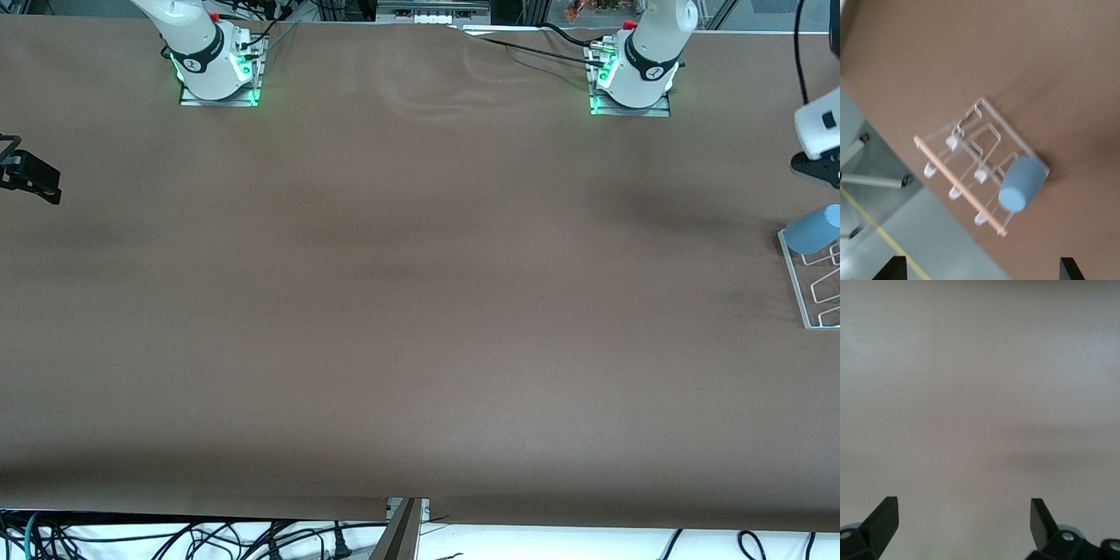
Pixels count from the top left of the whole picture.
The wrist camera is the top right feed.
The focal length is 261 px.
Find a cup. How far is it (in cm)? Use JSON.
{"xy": [1021, 183], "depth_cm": 47.4}
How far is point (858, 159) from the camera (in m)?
2.205
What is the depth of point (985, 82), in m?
0.539
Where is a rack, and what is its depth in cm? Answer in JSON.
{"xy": [975, 157], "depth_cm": 62.8}
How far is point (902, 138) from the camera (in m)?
0.723
